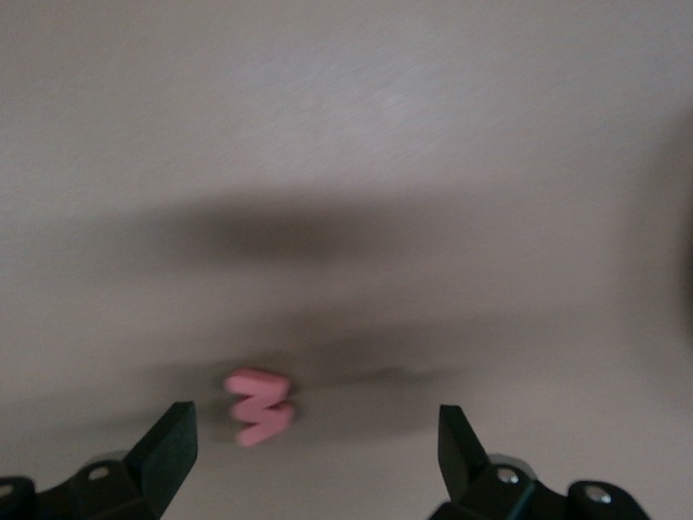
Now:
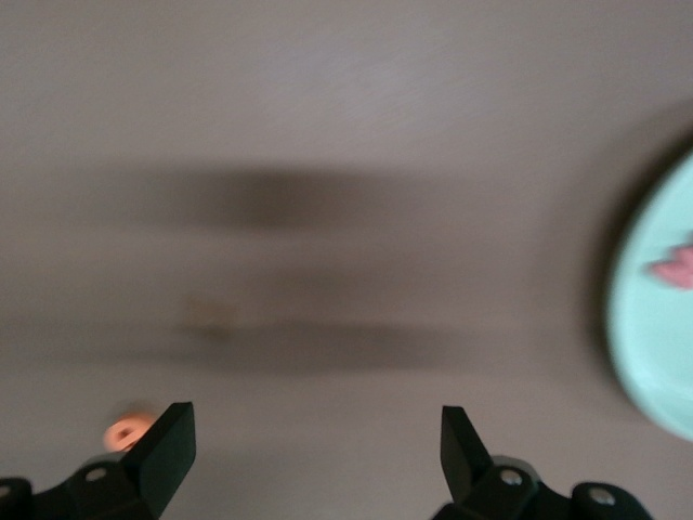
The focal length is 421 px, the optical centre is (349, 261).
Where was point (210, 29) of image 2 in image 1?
[192, 89]
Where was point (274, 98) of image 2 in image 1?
[280, 149]
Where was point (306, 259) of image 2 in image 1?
[354, 327]
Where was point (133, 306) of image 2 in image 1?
hidden
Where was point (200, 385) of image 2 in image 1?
[257, 499]
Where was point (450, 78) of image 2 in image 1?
[482, 81]
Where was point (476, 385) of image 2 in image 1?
[587, 434]
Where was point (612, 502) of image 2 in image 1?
on the gripper
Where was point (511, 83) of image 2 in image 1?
[555, 71]
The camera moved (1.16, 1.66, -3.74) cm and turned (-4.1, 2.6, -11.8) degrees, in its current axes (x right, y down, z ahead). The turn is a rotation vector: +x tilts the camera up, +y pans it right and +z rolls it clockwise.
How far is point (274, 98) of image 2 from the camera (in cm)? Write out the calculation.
Same point in image 1: (280, 149)
Lens distortion: small
Without the rotation = (280, 149) rotated by (4.1, -2.6, 11.8) degrees = (287, 101)
Parallax in x = 287 - 274 = 13 px
Pixels from centre = 287 - 349 = -62 px
Depth = (focal length · move right - pixels from centre · move ahead) / parallax = (421 · 1.16 - (-62) · (-3.74)) / 13 = (488.36 - 231.88) / 13 = 256.48 / 13 = 19.7 cm
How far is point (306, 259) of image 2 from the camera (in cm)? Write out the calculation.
Same point in image 1: (354, 327)
Lens distortion: small
Without the rotation = (354, 327) rotated by (4.1, -2.6, 11.8) degrees = (325, 294)
Parallax in y = 294 - 259 = 35 px
Pixels from centre = 294 - 261 = 33 px
Depth = (focal length · move down - pixels from centre · move ahead) / parallax = (421 · 1.66 - 33 · (-3.74)) / 35 = (698.86 - (-123.42)) / 35 = 822.28 / 35 = 23.5 cm
